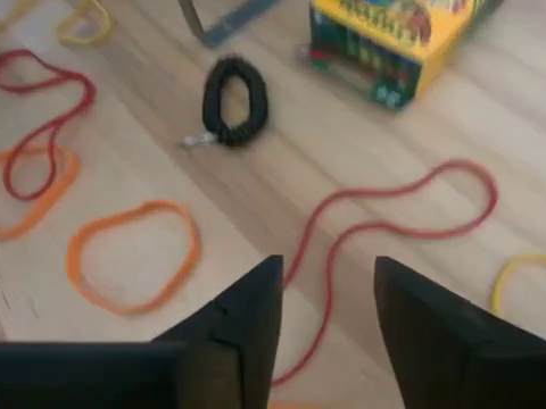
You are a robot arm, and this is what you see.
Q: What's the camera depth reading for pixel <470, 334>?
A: 5.9 cm
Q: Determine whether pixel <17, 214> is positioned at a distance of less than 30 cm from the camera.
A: yes
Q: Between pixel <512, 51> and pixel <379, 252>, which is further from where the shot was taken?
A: pixel <512, 51>
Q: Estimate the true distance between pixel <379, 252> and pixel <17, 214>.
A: 18.6 cm
